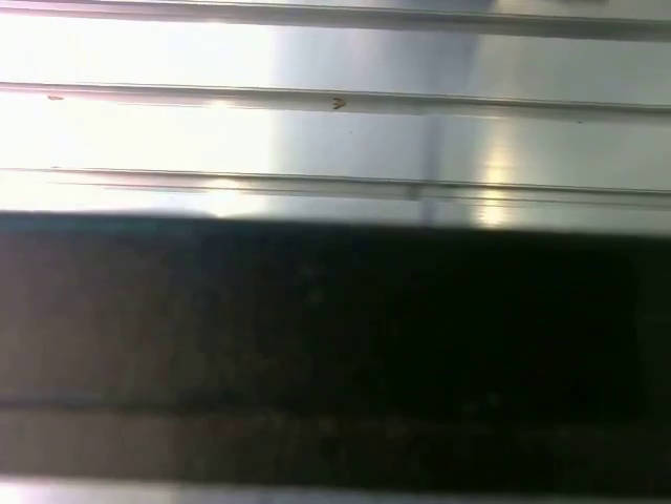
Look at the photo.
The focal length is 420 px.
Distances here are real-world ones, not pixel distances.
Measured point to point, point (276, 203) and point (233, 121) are 4 centimetres apart.
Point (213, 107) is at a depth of 20 centimetres.
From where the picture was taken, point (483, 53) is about 19 centimetres away.
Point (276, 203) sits 20 centimetres from the camera.
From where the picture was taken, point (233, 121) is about 20 centimetres away.
